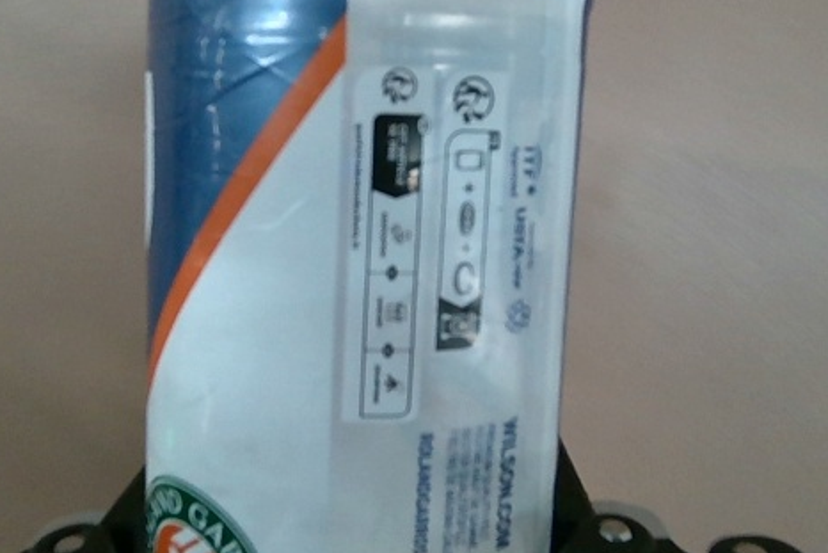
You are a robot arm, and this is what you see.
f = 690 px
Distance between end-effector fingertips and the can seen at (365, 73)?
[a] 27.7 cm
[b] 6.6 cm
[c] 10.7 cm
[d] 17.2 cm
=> [c]
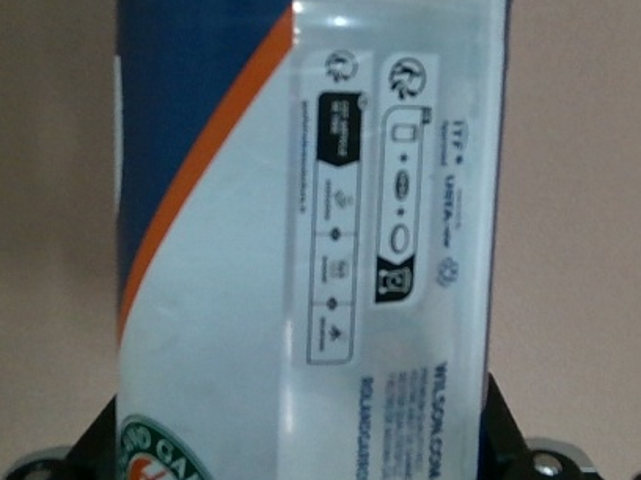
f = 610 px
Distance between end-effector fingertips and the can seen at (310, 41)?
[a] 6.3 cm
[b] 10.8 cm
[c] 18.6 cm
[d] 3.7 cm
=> [b]
